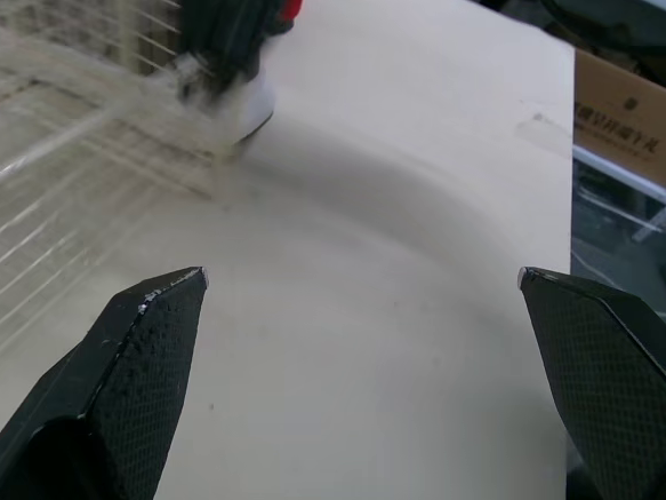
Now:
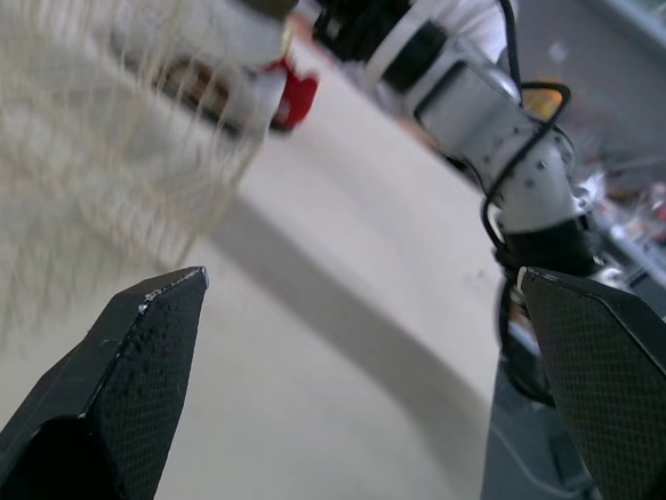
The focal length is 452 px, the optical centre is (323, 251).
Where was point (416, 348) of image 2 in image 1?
[477, 214]
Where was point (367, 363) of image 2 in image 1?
[427, 242]
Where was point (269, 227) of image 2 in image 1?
[295, 135]
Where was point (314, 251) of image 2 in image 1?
[348, 145]
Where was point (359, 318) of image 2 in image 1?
[410, 200]
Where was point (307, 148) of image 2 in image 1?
[317, 38]
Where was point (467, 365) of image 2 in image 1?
[537, 216]
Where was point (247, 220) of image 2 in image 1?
[271, 135]
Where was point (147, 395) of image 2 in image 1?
on the gripper
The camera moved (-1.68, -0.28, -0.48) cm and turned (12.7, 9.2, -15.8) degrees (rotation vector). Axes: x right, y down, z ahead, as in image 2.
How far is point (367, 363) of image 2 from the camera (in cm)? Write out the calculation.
In image 1: (427, 242)
Lens distortion: small
With the camera's turn undone = (427, 242) rotated by (-12.7, -9.2, 15.8) degrees = (340, 360)
Shift in x = 340 - 367 = -27 px
Pixels from centre = 340 - 323 = 17 px
Depth = (focal length * move right - pixels from centre * move ahead) / shift = (452 * (-1.68) - 17 * (-0.48)) / (-27) = (-759.36 - (-8.16)) / (-27) = -751.2 / (-27) = 27.8 cm
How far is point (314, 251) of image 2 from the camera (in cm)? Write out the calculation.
In image 1: (348, 145)
Lens distortion: small
With the camera's turn undone = (348, 145) rotated by (-12.7, -9.2, 15.8) degrees = (290, 247)
Shift in x = 290 - 314 = -24 px
Pixels from centre = 290 - 323 = -33 px
Depth = (focal length * move right - pixels from centre * move ahead) / shift = (452 * (-1.68) - (-33) * (-0.48)) / (-24) = (-759.36 - 15.84) / (-24) = -775.2 / (-24) = 32.3 cm
